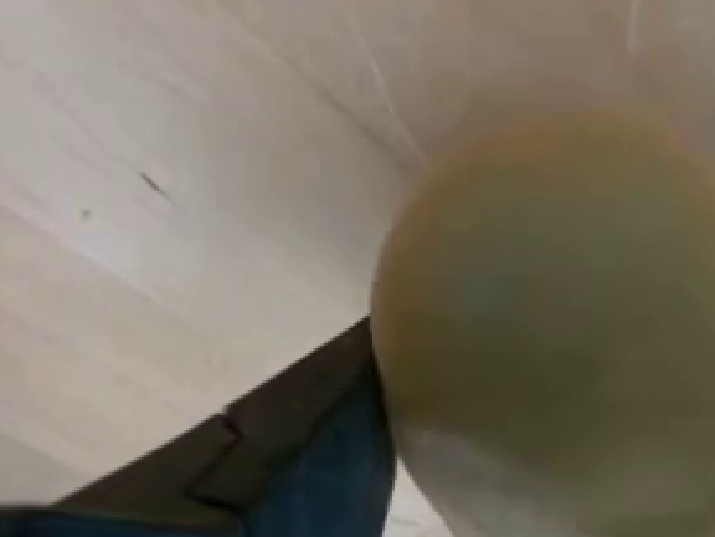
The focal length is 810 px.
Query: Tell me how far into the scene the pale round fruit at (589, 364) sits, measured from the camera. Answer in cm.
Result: 8.1 cm
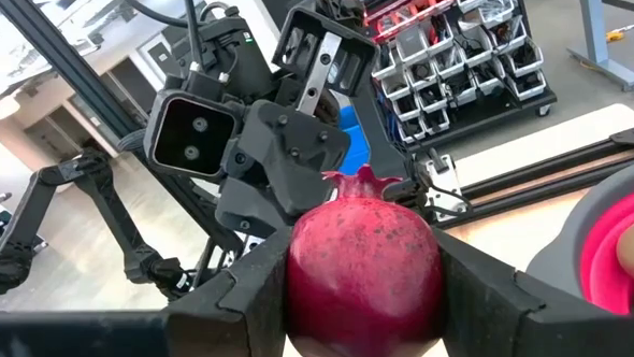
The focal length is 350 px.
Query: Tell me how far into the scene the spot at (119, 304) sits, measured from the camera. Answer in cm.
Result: 281.2 cm
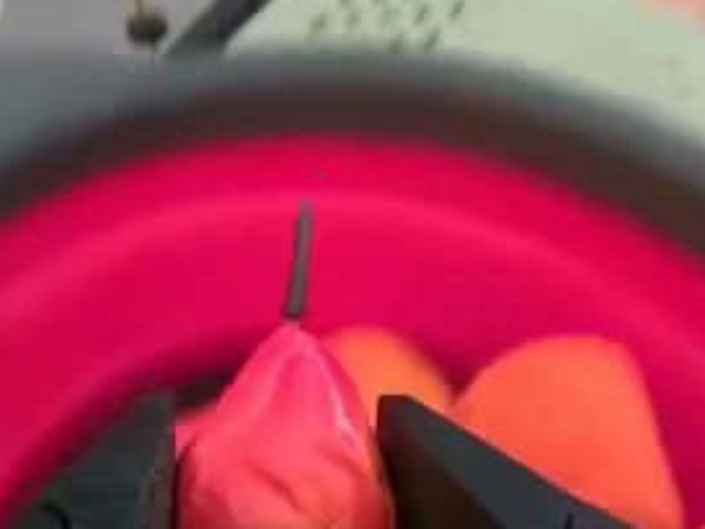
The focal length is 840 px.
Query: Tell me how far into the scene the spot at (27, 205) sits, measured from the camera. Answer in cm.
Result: 13.9 cm
